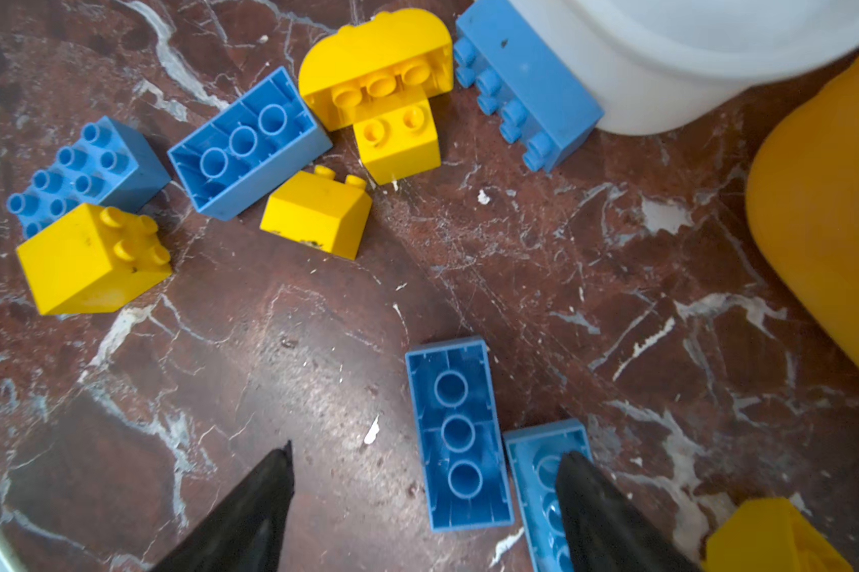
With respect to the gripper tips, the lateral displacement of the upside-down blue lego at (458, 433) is 1.7 cm right.
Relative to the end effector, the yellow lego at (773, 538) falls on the right.
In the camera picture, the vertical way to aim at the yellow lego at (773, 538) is down.
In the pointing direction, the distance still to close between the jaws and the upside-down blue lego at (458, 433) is 3.3 cm.
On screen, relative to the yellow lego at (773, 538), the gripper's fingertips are higher.
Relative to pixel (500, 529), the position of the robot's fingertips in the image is higher.
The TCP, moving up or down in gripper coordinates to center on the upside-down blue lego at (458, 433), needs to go 2.8 cm down.
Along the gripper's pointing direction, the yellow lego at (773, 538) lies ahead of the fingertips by 0.7 cm.
